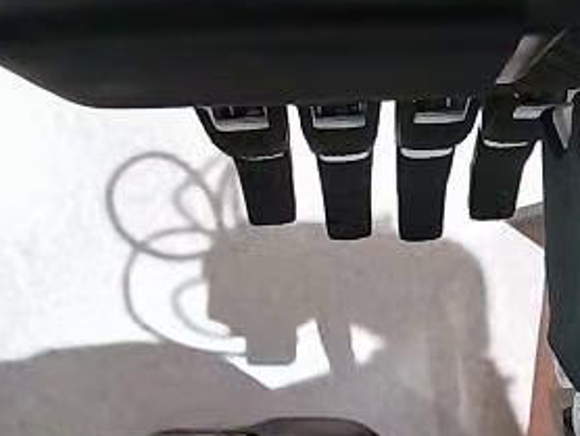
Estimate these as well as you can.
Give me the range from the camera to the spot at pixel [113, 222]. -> 0.515 metres
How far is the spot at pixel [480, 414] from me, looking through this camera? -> 0.495 metres
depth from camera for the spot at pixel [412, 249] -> 0.524 metres
